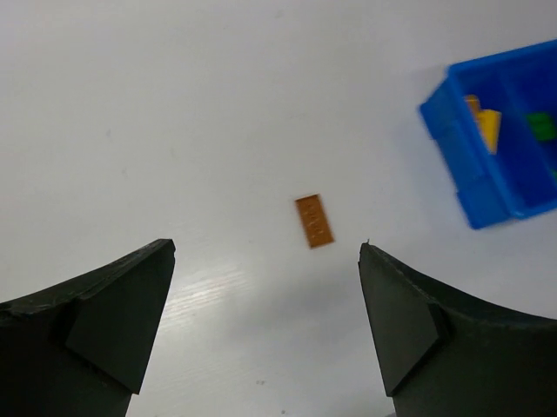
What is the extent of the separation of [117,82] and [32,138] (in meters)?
0.127

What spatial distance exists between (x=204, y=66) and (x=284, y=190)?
208 millimetres

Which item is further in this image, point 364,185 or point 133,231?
point 364,185

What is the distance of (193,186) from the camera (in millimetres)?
428

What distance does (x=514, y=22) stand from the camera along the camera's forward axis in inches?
20.95

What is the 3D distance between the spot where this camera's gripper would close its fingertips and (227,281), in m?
0.269

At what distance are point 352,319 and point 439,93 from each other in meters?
0.303

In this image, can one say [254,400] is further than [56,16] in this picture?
No

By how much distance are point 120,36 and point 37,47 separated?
0.358ft

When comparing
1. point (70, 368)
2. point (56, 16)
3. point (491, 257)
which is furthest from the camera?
point (56, 16)

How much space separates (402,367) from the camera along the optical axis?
96 millimetres

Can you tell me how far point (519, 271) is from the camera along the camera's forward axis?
17.18 inches

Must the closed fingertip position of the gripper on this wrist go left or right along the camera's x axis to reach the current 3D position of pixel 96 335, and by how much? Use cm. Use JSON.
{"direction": "left", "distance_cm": 4.1}

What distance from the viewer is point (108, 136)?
435 millimetres

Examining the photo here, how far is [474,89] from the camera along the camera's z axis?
467 millimetres

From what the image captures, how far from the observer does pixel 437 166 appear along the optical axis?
0.462 metres

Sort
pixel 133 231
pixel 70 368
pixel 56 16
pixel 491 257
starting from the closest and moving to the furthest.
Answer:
pixel 70 368, pixel 133 231, pixel 491 257, pixel 56 16

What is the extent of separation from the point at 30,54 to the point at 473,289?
2.161 feet

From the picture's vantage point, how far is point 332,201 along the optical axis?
43.8cm

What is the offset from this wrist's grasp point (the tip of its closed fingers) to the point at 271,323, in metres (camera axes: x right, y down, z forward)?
(-0.002, 0.114, 0.248)

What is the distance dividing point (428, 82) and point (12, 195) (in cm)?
57.1

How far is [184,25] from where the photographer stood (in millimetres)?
484

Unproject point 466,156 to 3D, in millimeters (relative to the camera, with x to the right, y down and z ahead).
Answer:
(224, -66, 406)

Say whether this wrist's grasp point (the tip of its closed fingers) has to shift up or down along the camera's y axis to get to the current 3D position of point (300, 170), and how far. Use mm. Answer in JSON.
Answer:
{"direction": "up", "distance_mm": 70}

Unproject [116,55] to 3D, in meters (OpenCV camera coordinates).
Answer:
(-0.223, -0.215, 0.464)

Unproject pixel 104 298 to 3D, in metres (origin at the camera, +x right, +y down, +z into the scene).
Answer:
(-0.047, 0.024, 0.092)
